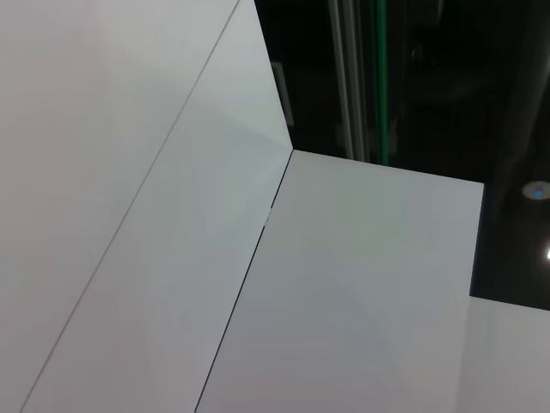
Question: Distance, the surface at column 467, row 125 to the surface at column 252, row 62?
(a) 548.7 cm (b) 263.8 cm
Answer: (b) 263.8 cm

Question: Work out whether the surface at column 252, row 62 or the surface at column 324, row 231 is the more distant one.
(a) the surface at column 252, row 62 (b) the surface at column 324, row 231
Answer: (b) the surface at column 324, row 231

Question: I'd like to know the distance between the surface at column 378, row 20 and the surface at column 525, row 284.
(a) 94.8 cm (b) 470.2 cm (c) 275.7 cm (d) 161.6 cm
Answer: (c) 275.7 cm

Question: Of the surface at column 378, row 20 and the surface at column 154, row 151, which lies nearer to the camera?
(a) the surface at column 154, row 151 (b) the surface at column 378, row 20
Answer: (a) the surface at column 154, row 151

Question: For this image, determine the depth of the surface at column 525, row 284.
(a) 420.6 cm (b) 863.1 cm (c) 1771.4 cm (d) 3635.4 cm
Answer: (a) 420.6 cm

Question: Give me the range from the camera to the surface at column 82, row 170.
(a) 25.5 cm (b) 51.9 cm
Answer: (b) 51.9 cm

